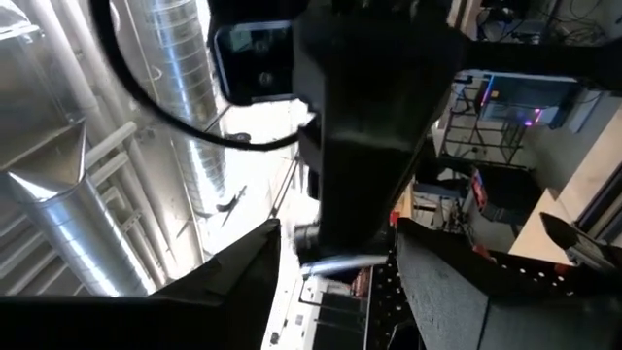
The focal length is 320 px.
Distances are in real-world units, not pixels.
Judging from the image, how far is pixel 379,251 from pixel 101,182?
2.80 m
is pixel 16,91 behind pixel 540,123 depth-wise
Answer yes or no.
no
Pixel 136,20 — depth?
2.35 m
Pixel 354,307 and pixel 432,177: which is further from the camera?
pixel 354,307
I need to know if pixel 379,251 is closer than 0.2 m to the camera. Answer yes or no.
yes
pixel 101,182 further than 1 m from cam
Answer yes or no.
yes
